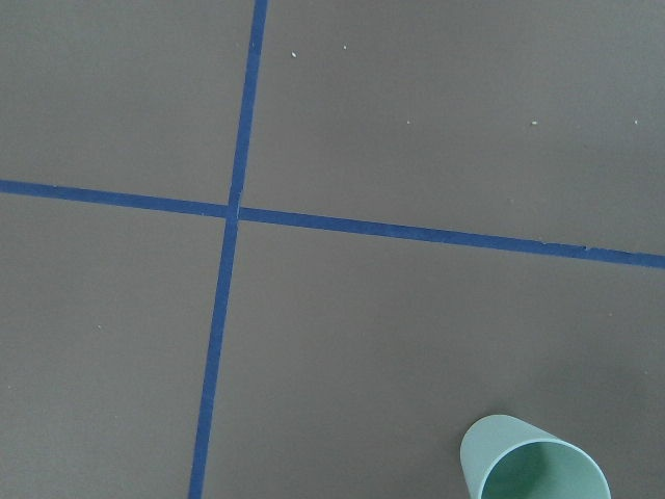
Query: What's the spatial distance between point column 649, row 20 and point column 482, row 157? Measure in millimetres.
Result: 165 millimetres
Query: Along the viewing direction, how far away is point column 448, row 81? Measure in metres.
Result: Estimated at 0.364 metres.
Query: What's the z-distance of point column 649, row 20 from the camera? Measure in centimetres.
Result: Somewhere near 36.2 centimetres.
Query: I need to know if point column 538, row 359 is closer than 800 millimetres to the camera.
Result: yes
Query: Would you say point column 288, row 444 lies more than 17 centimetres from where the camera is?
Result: yes
